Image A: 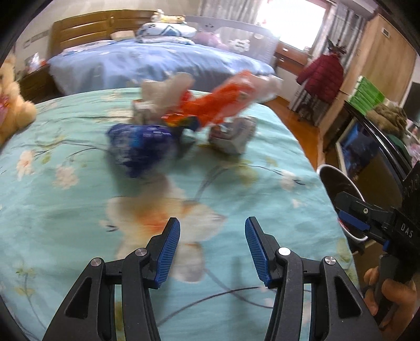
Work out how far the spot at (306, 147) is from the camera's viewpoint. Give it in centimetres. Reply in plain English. The depth is 137.4 centimetres.
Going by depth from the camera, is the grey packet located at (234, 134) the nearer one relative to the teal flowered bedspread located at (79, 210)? Nope.
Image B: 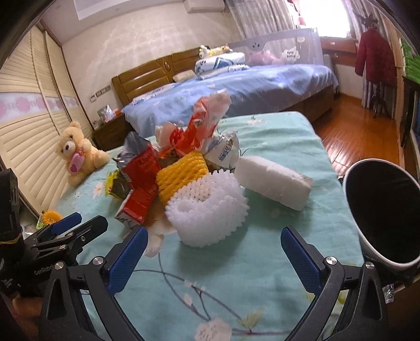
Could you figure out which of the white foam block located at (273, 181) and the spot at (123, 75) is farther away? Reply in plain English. Farther: the spot at (123, 75)
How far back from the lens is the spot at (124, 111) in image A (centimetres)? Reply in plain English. Roughly 24.1 centimetres.
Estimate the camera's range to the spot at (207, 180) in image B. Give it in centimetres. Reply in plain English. It's 15.3 centimetres away.
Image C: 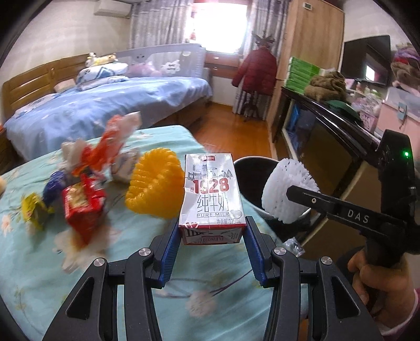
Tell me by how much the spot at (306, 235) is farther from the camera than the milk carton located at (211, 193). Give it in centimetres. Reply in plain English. Just about 35.2 centimetres.
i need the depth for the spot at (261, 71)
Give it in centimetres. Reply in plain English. 164.2 centimetres, roughly.
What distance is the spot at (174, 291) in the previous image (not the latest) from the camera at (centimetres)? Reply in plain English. It's about 12.6 centimetres away.
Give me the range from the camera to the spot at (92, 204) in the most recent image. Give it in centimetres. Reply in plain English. It's roughly 15.3 centimetres from the lens.
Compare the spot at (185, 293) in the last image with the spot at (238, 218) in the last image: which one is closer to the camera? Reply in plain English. The nearer one is the spot at (238, 218) in the last image.
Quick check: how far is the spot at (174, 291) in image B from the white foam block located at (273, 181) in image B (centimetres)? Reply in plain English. I'd say 14.1 centimetres.
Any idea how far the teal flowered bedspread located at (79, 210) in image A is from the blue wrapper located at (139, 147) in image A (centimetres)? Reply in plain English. It comes to 9.4 centimetres.
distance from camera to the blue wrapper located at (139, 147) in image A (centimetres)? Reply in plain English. The camera is 12.8 centimetres from the blue wrapper located at (139, 147) in image A.
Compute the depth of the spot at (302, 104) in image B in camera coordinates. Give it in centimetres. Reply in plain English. Roughly 89.8 centimetres from the viewpoint.
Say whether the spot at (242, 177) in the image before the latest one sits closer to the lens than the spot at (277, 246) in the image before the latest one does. Nope.
